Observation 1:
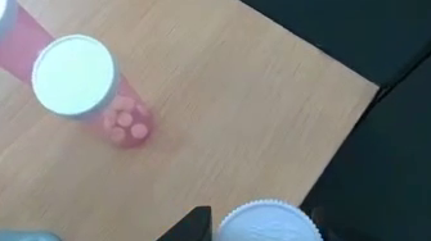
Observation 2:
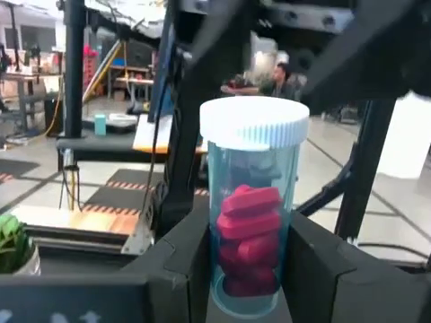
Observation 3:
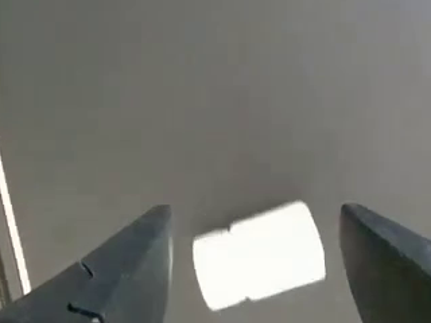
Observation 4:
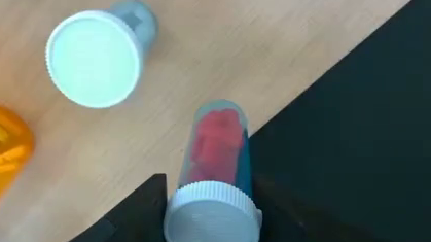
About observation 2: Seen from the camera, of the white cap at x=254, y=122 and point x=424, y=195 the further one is point x=424, y=195.
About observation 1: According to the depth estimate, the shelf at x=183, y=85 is 0.192 meters from the camera.
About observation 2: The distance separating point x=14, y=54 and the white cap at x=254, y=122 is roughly 4.913 meters.
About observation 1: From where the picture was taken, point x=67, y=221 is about 0.180 meters away.
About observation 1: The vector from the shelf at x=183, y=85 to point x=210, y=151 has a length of 0.033 meters.
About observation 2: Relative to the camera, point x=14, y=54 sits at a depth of 3.899 meters.
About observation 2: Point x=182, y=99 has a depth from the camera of 0.439 meters.
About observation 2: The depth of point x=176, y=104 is 0.445 meters.
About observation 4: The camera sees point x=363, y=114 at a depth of 0.180 meters.
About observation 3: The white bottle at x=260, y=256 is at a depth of 0.219 meters.
